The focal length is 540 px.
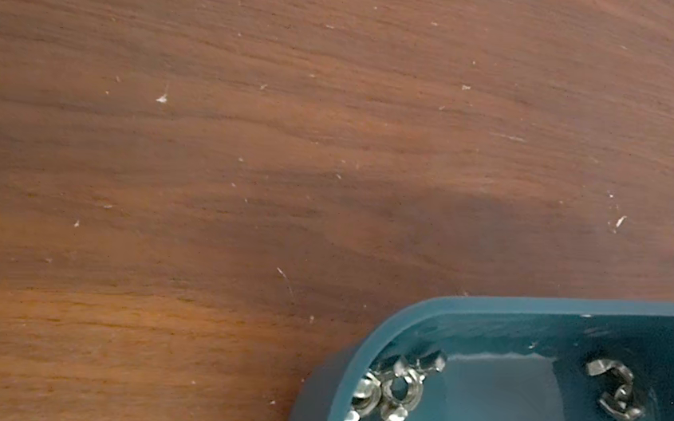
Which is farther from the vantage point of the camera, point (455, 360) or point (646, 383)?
point (646, 383)

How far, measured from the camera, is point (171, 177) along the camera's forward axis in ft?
0.698

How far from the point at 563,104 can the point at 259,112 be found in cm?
19.1

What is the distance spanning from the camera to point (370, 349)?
156 mm

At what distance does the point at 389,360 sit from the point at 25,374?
0.134 m

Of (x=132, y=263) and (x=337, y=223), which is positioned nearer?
(x=132, y=263)

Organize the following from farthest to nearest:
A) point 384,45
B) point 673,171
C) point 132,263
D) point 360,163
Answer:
point 673,171
point 384,45
point 360,163
point 132,263

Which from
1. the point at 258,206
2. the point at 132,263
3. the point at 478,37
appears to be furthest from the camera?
the point at 478,37

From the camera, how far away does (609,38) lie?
362mm

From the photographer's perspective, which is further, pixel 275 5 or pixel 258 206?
pixel 275 5

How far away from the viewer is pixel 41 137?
7.73 inches

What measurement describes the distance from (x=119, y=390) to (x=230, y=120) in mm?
109

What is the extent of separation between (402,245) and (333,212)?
37 millimetres

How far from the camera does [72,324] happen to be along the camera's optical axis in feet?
0.605

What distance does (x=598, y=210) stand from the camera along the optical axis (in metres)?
0.321

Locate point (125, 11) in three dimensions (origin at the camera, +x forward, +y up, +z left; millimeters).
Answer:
(222, 70, 82)

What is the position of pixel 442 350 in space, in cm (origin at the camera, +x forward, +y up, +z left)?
(22.9, -5.8, -4.6)

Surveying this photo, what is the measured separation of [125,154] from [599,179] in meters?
0.265

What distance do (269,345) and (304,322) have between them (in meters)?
0.018

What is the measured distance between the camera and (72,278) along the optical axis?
0.618ft

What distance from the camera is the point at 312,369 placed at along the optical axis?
20.1cm

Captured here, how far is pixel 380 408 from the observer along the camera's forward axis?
21.5 centimetres

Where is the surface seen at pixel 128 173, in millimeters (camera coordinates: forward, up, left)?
(206, 11, 78)
